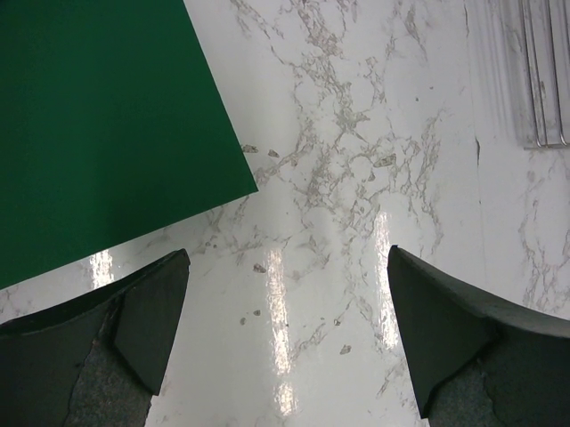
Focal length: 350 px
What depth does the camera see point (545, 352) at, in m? I'd say 0.057 m.
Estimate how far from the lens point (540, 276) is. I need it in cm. I'd say 38.3 cm.
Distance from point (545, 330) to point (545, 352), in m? It's about 0.009 m.
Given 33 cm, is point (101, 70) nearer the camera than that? yep
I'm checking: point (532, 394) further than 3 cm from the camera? yep
